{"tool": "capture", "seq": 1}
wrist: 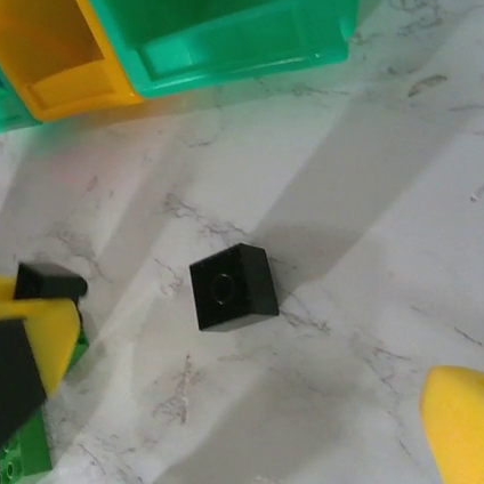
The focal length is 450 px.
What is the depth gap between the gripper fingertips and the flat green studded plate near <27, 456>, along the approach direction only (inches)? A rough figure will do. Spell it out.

Five inches

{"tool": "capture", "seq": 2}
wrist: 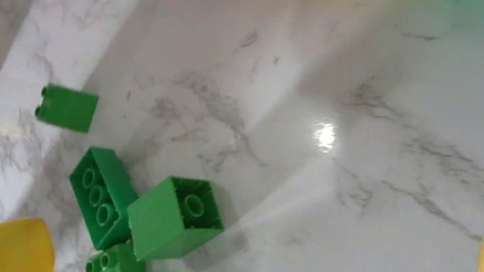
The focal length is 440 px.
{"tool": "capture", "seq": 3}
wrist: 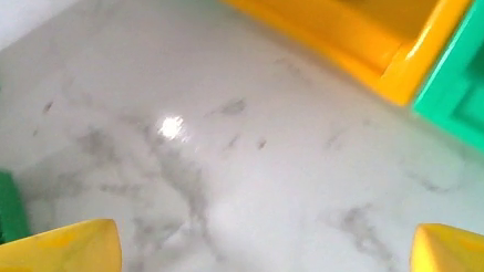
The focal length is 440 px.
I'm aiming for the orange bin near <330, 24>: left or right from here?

Right

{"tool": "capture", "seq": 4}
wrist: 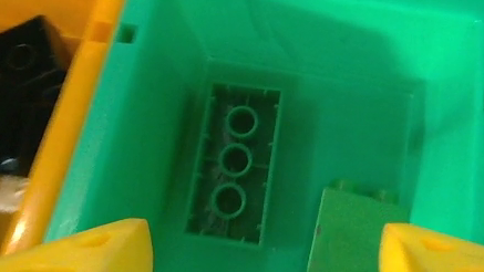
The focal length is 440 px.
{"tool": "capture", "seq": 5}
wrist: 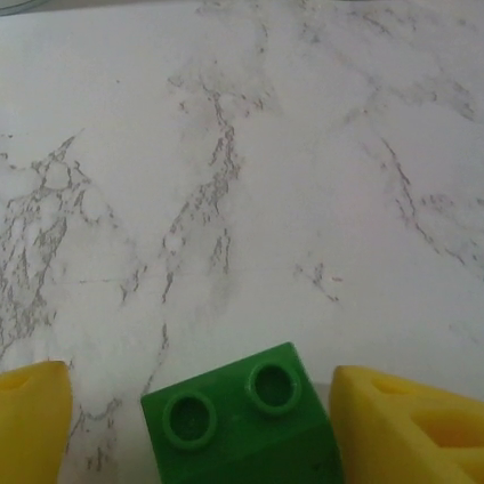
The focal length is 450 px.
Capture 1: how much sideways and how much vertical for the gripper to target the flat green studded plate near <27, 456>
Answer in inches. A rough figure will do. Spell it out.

Left: four inches, then down: seven inches

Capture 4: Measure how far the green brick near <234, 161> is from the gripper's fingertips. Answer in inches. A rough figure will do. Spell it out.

Four inches

